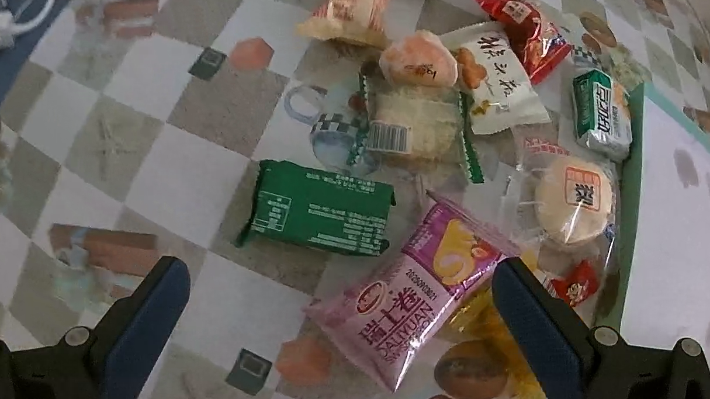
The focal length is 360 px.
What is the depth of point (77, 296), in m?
0.178
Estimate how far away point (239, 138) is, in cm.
22.2
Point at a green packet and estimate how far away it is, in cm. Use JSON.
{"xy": [299, 205], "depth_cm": 18.6}
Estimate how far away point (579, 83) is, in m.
0.243
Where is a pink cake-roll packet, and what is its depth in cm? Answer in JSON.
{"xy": [384, 318], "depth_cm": 15.8}
